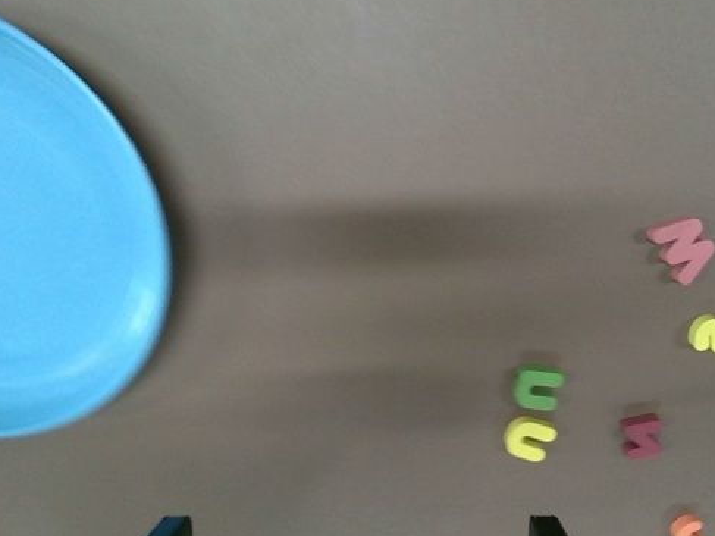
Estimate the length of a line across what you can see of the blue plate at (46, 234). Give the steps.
Physical size ~ 17.2 cm
Opposite edges: (46, 52), (46, 428)
Apparent size = 428 - 52 = 376 px
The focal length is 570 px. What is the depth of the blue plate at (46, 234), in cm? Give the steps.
Depth = focal length * physical size / apparent size = 570 * 17.2 / 376 = 26.1 cm
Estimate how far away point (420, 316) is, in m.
0.299
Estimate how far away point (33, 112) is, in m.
0.248
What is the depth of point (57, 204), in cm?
26.2
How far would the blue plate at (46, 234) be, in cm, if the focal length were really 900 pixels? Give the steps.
Depth = focal length * physical size / apparent size = 900 * 17.2 / 376 = 41.2 cm
